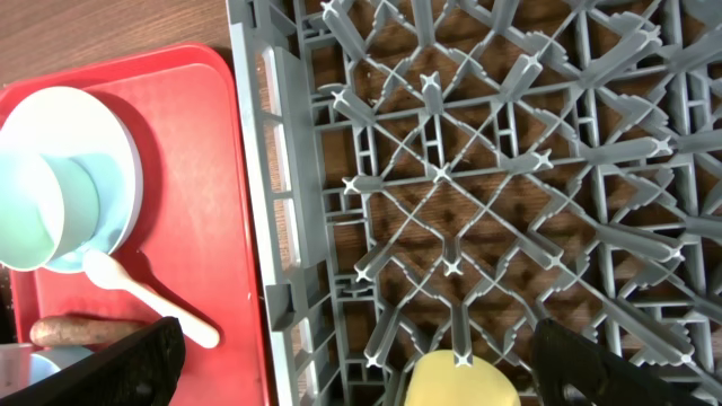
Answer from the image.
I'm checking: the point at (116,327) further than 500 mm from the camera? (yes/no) no
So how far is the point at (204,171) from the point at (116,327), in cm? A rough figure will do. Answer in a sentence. Measured point to point, the point at (204,171) and the point at (116,327) are 19 cm apart.
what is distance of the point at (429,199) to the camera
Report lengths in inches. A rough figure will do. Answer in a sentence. The depth of the point at (429,199) is 11 in.
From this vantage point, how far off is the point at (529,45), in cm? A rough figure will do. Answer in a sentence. In this image, the depth of the point at (529,45) is roughly 25 cm.
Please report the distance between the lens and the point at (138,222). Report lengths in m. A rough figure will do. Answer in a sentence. The depth of the point at (138,222) is 0.36 m.
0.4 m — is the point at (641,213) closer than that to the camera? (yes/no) yes
